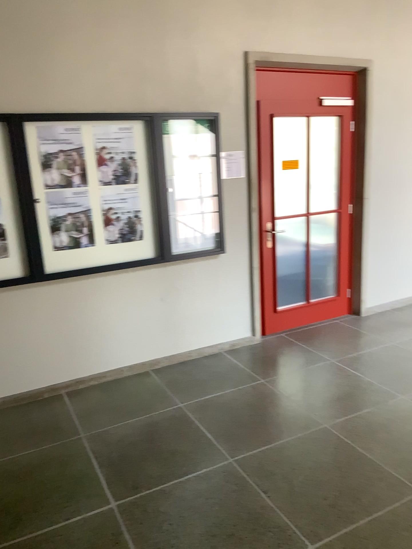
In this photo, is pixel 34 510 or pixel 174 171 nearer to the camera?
pixel 34 510

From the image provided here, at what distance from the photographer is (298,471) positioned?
242 cm

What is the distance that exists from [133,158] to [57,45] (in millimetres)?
876

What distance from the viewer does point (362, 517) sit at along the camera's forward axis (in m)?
2.10

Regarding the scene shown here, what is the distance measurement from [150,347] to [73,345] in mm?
627

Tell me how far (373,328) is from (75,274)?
2.83 m

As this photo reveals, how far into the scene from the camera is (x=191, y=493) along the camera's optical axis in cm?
230

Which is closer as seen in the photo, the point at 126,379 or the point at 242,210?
the point at 126,379

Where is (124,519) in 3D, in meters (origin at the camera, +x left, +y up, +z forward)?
(0.38, -1.18, 2.15)

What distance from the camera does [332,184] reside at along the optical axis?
4395 millimetres

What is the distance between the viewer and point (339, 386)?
3.31 metres

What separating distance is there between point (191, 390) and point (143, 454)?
79 centimetres

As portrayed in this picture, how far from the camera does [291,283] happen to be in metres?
4.38

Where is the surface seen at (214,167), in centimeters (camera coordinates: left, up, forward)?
(-8, 82, 372)

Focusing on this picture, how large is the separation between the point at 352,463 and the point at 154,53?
298 cm

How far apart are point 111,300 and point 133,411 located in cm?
88

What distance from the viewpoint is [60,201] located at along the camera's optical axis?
3.22 meters

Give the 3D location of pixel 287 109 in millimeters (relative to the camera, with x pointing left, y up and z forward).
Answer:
(-719, 1389, 3992)

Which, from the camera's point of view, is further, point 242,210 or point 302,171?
point 302,171

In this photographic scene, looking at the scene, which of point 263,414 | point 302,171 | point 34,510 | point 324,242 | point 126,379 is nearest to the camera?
point 34,510

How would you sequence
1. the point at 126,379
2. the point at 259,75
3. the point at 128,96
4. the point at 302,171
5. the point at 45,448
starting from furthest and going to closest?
the point at 302,171 → the point at 259,75 → the point at 126,379 → the point at 128,96 → the point at 45,448

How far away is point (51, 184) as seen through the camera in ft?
10.4

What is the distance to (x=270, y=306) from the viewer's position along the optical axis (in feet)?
14.0
